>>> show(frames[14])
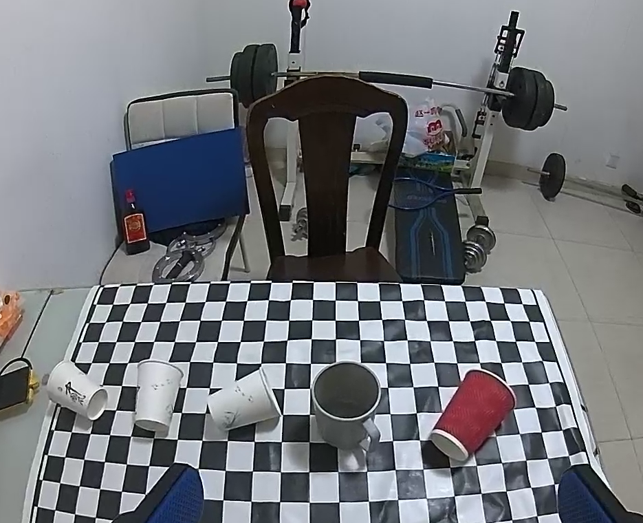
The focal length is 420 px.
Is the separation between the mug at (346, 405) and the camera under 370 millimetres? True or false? False
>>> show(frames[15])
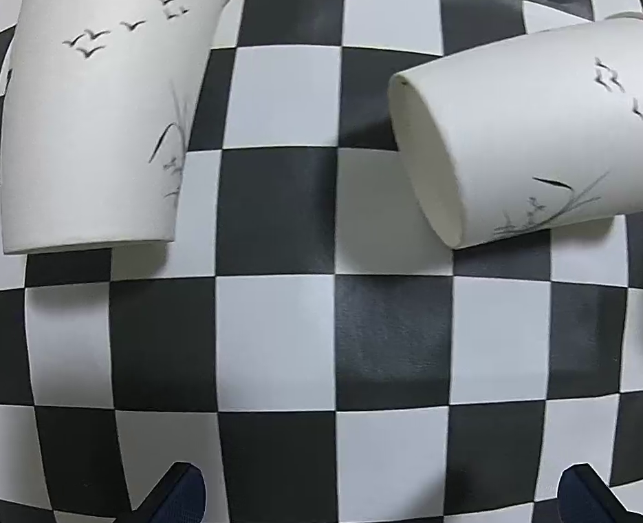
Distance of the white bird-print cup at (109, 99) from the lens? Roughly 88 millimetres
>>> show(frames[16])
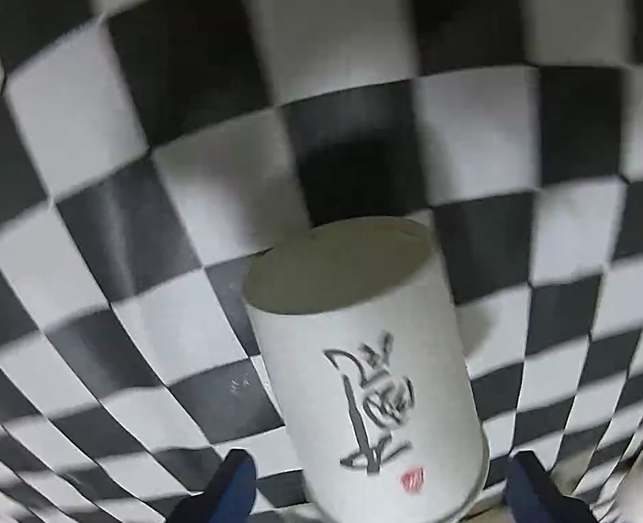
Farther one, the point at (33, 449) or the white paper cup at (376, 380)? The point at (33, 449)
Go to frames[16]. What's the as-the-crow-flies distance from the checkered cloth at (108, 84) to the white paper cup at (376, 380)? Roughly 124 millimetres
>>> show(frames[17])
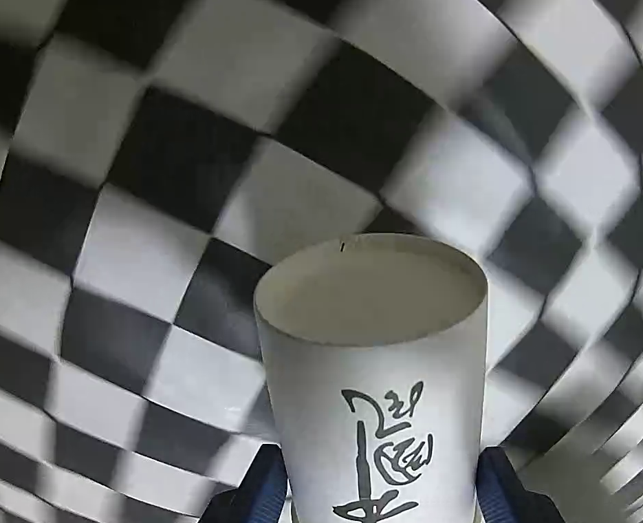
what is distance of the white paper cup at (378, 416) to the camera Roughly 78 millimetres
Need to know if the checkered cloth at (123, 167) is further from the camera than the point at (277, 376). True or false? True
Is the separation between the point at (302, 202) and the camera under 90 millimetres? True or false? False
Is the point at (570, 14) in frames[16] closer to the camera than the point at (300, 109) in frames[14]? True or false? True
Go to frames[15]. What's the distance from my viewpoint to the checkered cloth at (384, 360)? Roughly 136 millimetres
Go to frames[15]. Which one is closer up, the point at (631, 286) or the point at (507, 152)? The point at (507, 152)
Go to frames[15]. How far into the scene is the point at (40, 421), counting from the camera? Roughly 130 millimetres
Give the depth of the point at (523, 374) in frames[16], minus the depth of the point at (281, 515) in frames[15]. 80 millimetres
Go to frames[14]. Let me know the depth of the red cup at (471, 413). Roughly 508 millimetres
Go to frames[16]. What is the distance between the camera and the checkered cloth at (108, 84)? Roughly 118 millimetres
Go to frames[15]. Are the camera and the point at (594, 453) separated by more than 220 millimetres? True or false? False
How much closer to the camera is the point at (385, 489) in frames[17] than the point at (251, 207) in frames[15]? 58 millimetres
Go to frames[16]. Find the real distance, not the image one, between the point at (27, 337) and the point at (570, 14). Roughly 258 millimetres
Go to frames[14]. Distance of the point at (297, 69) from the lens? Roughly 1938 millimetres
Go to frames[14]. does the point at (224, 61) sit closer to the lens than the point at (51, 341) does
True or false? False
